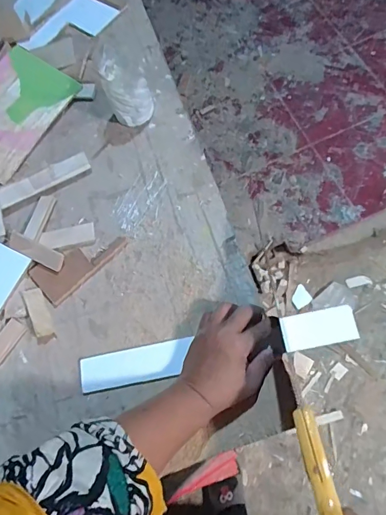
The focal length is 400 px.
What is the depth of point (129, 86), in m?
0.602
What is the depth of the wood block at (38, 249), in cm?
57.5
